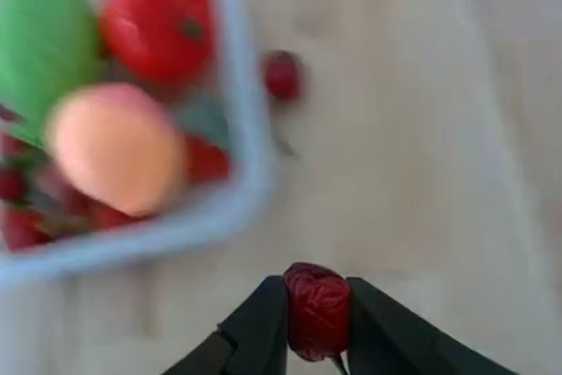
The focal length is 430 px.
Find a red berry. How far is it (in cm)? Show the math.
Pixel: (319, 289)
Edges: (317, 265), (317, 360)
Apparent size = 360 - 265 = 95 px
Actual size ≈ 2.1 cm
Depth = focal length × actual size / apparent size = 430 × 2.1 / 95 = 9.5 cm
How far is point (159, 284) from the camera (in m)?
0.213
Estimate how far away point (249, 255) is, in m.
0.209
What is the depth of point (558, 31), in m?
0.210
